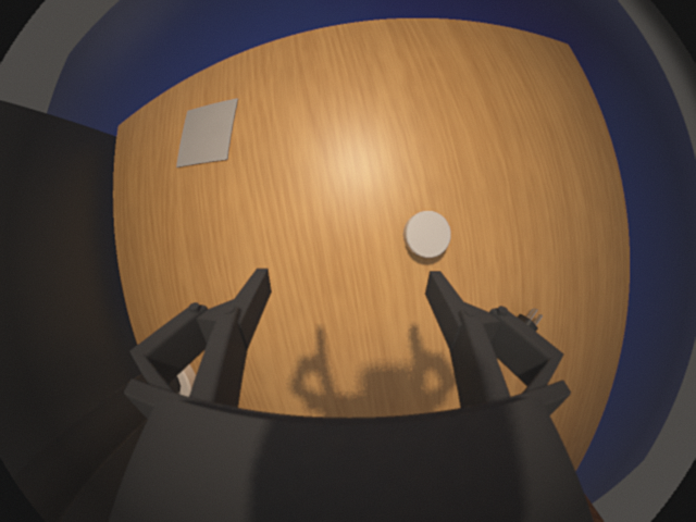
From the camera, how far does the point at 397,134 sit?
9.43 inches

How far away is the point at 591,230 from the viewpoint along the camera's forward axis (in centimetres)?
22.4

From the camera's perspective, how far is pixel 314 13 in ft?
2.973

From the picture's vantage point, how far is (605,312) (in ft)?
0.754

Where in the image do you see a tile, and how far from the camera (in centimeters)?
[207,134], 25.4 centimeters

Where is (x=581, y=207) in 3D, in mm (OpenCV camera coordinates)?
(313, -72, 224)

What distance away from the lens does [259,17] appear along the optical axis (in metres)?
0.928

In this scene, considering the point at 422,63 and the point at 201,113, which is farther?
the point at 201,113

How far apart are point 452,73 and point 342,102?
14.6 cm

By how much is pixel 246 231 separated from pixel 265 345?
135 mm

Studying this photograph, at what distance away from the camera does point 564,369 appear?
0.797ft

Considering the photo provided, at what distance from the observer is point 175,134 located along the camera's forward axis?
26.0 cm

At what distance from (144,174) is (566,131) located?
2.010 ft

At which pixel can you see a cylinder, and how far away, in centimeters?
[426, 234], 22.6 centimeters

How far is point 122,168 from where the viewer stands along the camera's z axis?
10.75 inches

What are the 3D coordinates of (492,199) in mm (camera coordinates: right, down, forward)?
(159, -68, 237)

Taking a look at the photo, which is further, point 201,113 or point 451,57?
point 201,113

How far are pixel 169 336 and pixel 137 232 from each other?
33.8 cm
